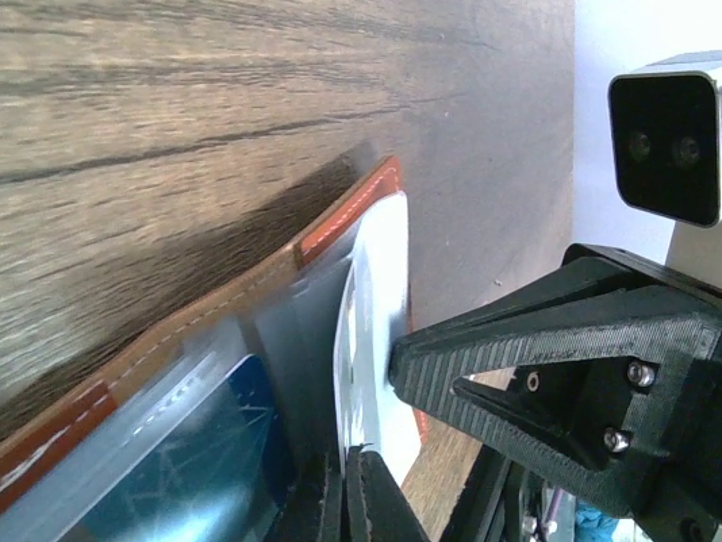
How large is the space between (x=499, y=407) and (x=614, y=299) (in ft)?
0.144

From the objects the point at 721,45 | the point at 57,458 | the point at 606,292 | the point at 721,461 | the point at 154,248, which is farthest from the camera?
the point at 721,45

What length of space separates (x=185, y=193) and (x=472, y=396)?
0.099m

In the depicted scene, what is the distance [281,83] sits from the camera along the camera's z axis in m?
0.112

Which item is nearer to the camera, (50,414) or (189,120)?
(50,414)

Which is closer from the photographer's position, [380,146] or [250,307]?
[250,307]

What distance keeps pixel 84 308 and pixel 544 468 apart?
0.129 m

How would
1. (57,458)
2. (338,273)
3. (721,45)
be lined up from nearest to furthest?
(57,458) < (338,273) < (721,45)

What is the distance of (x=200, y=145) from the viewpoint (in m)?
0.092

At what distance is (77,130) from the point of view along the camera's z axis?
7.1cm

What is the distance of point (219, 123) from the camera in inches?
3.78

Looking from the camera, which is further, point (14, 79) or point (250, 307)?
point (250, 307)

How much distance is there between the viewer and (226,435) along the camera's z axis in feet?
0.283

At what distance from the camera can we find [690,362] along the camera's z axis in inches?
5.43

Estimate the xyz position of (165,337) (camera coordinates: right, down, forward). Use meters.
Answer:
(-0.030, 0.010, 0.080)

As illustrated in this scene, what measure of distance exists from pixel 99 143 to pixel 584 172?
0.628m

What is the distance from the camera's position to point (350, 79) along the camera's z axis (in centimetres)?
13.9

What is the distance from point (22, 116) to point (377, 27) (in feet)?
0.364

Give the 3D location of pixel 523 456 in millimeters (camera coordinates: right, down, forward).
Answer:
(46, 52, 149)

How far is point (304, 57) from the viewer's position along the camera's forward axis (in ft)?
0.393

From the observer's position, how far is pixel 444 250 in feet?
0.695

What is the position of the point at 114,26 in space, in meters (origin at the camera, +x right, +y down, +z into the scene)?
(-0.036, -0.035, 0.076)
